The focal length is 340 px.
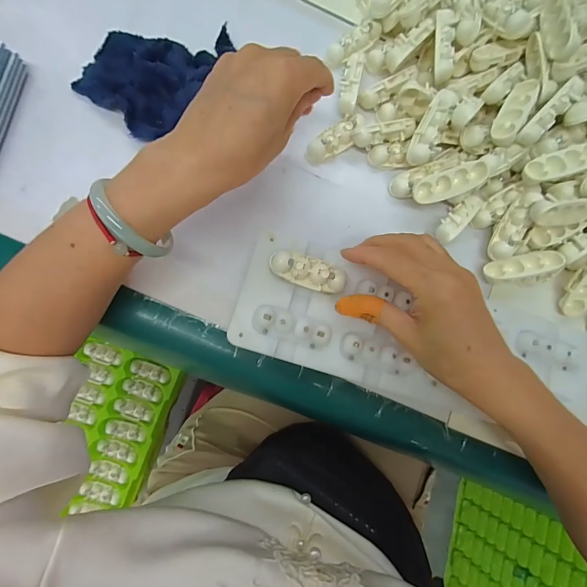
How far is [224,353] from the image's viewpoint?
0.291m

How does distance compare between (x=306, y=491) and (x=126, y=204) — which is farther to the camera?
(x=306, y=491)

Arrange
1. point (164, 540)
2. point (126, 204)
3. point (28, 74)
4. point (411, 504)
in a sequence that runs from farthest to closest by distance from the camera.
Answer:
point (411, 504), point (28, 74), point (164, 540), point (126, 204)

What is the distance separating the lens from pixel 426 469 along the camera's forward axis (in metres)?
0.446

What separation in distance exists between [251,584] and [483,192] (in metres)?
0.369

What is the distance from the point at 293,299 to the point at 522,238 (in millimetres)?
209

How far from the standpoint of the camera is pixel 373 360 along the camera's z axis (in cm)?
27.7

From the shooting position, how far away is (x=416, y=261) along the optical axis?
22.2 centimetres

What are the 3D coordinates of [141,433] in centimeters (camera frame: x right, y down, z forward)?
(-23.1, 21.3, 51.8)

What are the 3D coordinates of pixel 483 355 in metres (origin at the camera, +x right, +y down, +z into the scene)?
(0.116, 0.038, 0.208)

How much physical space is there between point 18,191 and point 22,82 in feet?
0.302

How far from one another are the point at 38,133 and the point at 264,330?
252mm

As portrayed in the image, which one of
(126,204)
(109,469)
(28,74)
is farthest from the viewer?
(109,469)

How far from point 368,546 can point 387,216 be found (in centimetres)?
29.9

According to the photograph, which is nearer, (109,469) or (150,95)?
(150,95)

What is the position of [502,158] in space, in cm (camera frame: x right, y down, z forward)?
(18.0, -11.6, 29.3)

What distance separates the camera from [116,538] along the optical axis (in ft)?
0.680

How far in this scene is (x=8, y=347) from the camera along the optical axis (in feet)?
0.672

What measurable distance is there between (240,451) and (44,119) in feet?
1.303

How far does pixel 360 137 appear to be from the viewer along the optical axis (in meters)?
0.300

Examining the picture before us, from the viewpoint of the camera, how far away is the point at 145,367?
527mm

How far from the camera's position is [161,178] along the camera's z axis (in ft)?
0.647

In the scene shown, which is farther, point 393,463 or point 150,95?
point 393,463
